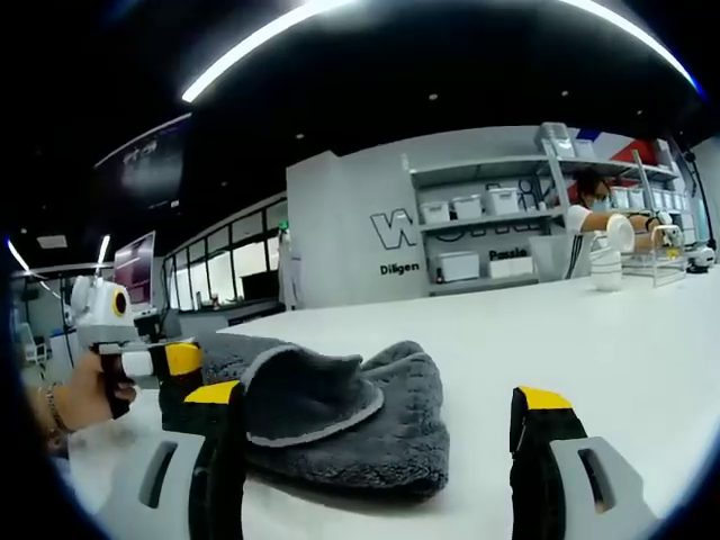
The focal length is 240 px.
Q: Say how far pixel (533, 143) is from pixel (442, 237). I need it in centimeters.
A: Estimated: 187cm.
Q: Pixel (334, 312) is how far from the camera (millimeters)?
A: Roughly 1013mm.
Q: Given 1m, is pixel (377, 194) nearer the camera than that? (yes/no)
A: no
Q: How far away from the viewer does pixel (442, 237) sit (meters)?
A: About 2.63m.
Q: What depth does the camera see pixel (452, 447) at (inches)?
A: Pixel (452, 447) sits about 6in away.
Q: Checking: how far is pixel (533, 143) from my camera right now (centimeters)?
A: It's roughly 219cm from the lens.
